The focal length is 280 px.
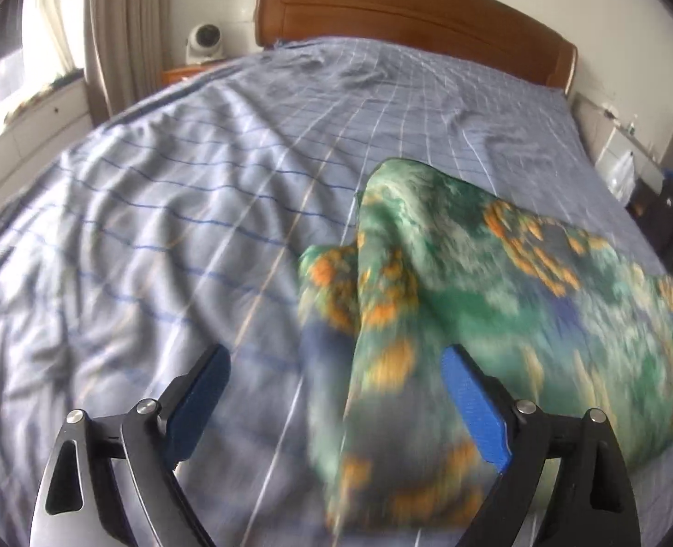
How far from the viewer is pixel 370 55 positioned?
864 mm

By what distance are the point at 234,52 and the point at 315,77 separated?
1149mm

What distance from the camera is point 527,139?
2.169ft

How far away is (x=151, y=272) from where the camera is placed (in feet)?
0.609

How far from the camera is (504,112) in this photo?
85.3 cm

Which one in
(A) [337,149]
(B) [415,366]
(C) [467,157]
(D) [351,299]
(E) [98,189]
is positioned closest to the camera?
(B) [415,366]

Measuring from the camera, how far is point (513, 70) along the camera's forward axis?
39.23 inches

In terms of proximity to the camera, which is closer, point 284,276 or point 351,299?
point 351,299

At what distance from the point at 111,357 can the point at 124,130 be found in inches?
15.28

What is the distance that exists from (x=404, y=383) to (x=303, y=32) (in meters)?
1.604

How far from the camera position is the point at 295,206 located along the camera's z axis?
9.98 inches

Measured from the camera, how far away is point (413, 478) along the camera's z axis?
0.311 ft

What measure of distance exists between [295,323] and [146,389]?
0.105m

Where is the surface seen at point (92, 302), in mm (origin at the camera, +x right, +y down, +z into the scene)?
(-189, 23, 159)

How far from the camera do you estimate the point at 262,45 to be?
1.138m

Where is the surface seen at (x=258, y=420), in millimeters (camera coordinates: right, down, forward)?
(-42, 80, 136)

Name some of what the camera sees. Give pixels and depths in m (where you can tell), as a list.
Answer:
- bed [161,203]: 0.238 m
- garment [452,286]

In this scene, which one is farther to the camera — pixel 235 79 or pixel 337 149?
pixel 235 79
